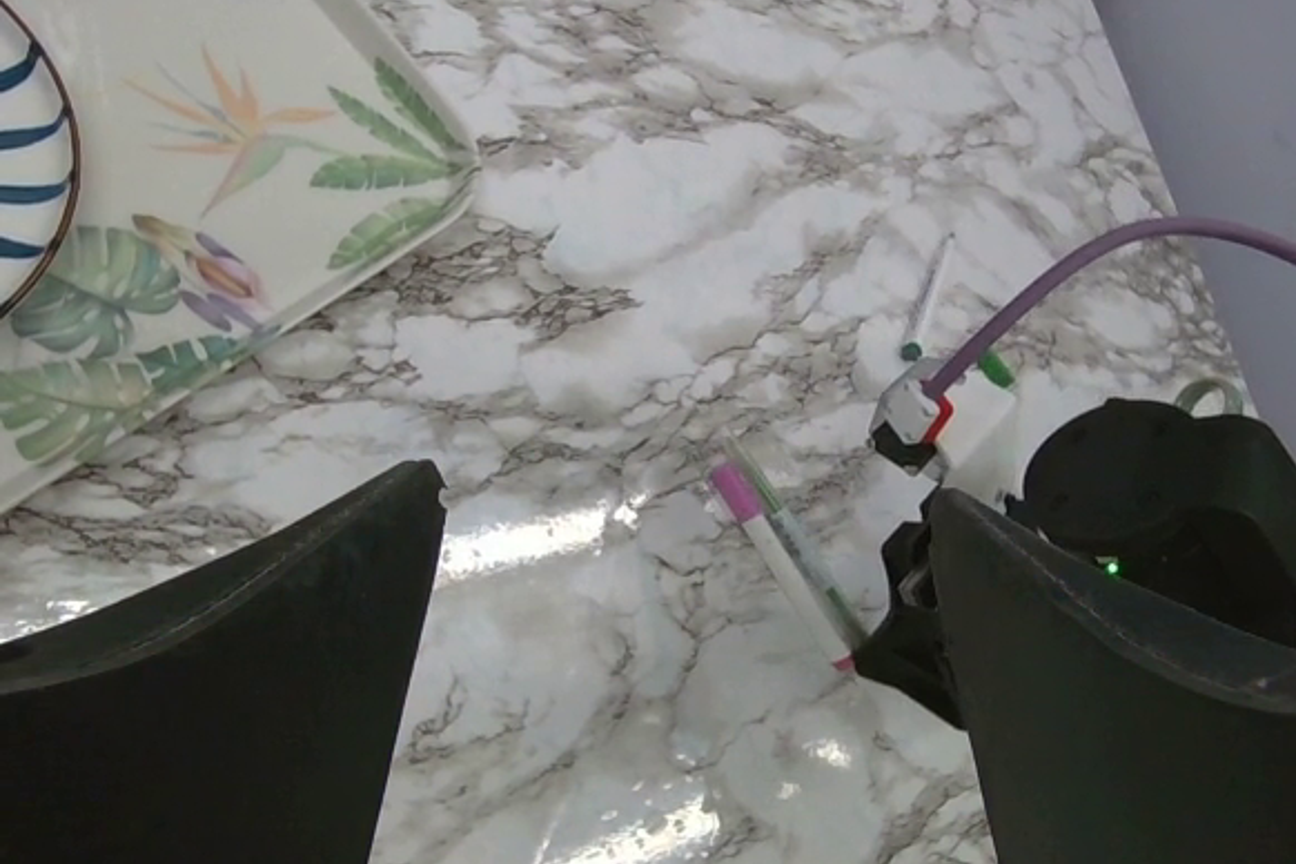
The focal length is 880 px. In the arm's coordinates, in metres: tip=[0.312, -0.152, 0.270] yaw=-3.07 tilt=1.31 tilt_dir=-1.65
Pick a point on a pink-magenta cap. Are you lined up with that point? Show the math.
Pink-magenta cap: at (735, 491)
Spot straight below the gripper: (403, 656)
Gap right in the image ≈ 0.153 m
Gap up in the image ≈ 0.090 m
Image right, in the arm's axes = (cos(yaw), sin(yaw)) = (cos(-3.07), sin(-3.07)) = (-0.997, -0.072)
Image up, in the arm's axes = (-sin(yaw), cos(yaw)) = (0.072, -0.997)
Move = gap right × image right + gap up × image up = 0.153 × (-0.997, -0.072) + 0.090 × (0.072, -0.997) = (-0.146, -0.101) m
Target = tip + move = (0.312, -0.152) + (-0.146, -0.101) = (0.166, -0.253) m
Length of the move = √((-0.146)² + (-0.101)²) = 0.178 m
Lined up (within 0.02 m)? 0.178 ≥ 0.02, so no
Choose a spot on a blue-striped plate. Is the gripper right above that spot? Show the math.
Blue-striped plate: at (36, 114)
Spot straight below the gripper: (403, 656)
Gap right in the image ≈ -0.165 m
Gap up in the image ≈ 0.186 m
Image right, in the arm's axes = (cos(yaw), sin(yaw)) = (cos(-3.07), sin(-3.07)) = (-0.997, -0.072)
Image up, in the arm's axes = (-sin(yaw), cos(yaw)) = (0.072, -0.997)
Move = gap right × image right + gap up × image up = -0.165 × (-0.997, -0.072) + 0.186 × (0.072, -0.997) = (0.178, -0.174) m
Target = tip + move = (0.312, -0.152) + (0.178, -0.174) = (0.490, -0.326) m
Length of the move = √(0.178² + (-0.174)²) = 0.249 m
Lined up (within 0.02 m)? 0.249 ≥ 0.02, so no
